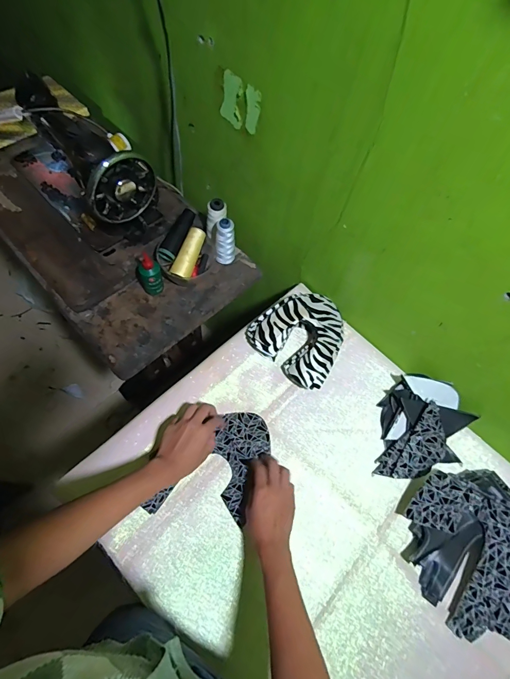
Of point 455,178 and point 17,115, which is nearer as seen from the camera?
point 455,178

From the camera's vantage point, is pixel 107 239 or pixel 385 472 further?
pixel 107 239

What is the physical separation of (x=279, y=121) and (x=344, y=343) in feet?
1.43

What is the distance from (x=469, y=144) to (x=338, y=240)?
26.7cm

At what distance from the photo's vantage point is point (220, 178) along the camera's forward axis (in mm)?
817

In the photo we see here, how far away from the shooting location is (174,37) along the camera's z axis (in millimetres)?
659

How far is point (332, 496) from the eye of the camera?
629mm

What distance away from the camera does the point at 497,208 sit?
420 mm

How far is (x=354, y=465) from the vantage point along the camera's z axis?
2.142 feet

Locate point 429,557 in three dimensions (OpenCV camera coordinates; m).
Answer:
(0.282, 0.352, 0.575)

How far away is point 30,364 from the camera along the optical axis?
1467mm

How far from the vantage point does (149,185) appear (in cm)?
71.5

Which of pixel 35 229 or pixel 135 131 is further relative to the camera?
pixel 135 131

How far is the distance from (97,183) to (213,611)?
28.32 inches

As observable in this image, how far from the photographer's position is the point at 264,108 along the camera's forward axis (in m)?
0.60

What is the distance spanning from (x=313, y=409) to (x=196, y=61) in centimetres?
68.3

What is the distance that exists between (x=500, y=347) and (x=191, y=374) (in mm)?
516

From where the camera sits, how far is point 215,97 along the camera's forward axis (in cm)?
66.6

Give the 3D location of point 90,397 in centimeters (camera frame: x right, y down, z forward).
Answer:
(-66.7, 23.6, 145.1)

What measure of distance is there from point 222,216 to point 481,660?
2.884 feet

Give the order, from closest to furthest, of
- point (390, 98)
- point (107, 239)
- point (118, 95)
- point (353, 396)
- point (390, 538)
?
point (390, 98), point (390, 538), point (353, 396), point (107, 239), point (118, 95)

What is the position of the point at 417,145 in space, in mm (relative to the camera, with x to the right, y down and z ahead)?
(203, -242, 445)

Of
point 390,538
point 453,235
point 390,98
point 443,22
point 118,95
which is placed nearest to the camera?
point 443,22
